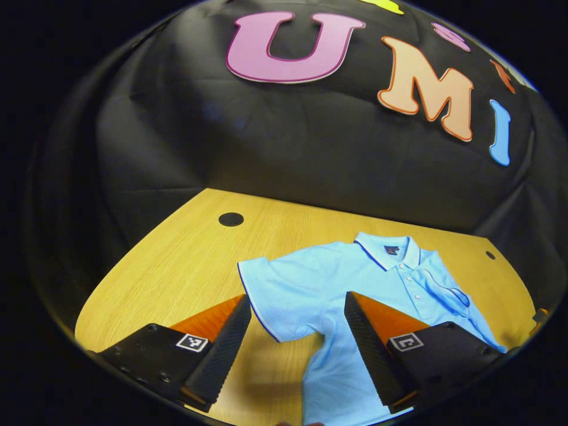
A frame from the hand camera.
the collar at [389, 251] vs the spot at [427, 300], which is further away The collar at [389, 251]
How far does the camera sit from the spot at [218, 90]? Around 13.3 inches
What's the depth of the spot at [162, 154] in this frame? Around 16.1 inches
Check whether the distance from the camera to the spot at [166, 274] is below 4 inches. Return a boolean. False
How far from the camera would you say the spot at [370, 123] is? Around 14.1 inches
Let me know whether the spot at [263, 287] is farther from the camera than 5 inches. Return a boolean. True
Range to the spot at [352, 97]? Around 13.0 inches
